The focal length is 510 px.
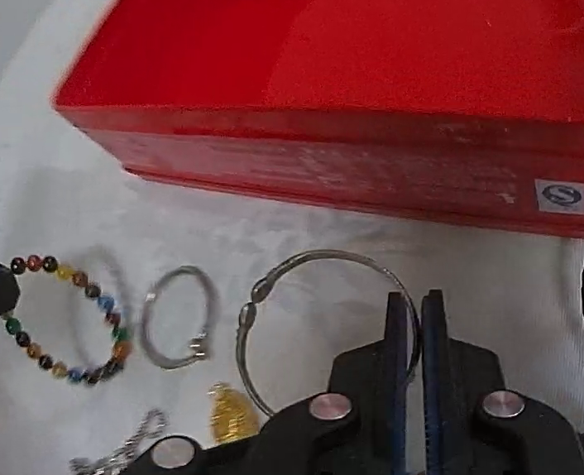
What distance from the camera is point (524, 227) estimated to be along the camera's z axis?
6.17 inches

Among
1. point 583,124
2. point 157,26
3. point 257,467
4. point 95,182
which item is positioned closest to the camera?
point 257,467

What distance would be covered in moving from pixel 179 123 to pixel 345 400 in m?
0.13

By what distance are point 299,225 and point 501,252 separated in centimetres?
8.3

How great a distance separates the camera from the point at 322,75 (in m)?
0.24

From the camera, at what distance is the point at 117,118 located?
0.20 meters

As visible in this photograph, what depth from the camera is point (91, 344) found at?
24.8cm

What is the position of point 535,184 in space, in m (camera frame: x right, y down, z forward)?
(0.067, -0.014, 0.127)

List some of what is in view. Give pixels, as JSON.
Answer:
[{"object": "smaller silver bangle", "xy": [177, 328]}, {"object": "thin silver bangle", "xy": [322, 258]}, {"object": "silver chain", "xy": [115, 457]}]

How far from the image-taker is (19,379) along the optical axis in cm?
27.5

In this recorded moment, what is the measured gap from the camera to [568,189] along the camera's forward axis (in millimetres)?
124

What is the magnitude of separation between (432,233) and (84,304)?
0.19 metres

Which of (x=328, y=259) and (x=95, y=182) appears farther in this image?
(x=95, y=182)

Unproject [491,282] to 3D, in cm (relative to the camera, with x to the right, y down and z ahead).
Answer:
(6.6, 1.6, 16.1)

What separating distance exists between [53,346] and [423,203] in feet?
0.73

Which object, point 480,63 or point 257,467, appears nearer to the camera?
point 257,467

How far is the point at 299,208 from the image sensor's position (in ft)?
0.70

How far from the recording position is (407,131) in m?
0.13
